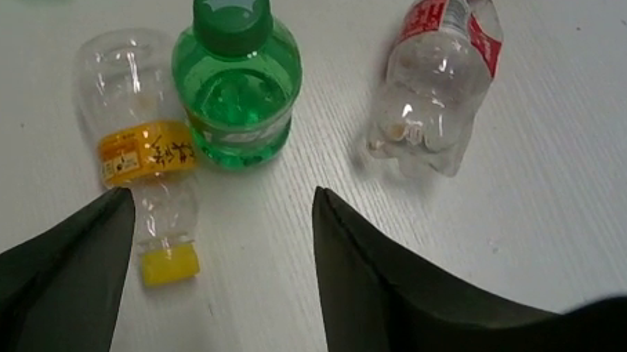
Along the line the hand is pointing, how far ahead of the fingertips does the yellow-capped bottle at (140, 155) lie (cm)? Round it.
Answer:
10
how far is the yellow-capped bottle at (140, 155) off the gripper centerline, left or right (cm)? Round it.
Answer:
5 left
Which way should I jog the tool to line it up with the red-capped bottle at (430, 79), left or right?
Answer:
right
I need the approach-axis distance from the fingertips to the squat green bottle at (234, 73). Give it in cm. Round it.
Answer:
9
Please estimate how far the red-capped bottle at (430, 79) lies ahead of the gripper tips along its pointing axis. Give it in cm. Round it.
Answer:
14
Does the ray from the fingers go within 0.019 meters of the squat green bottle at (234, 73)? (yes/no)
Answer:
no
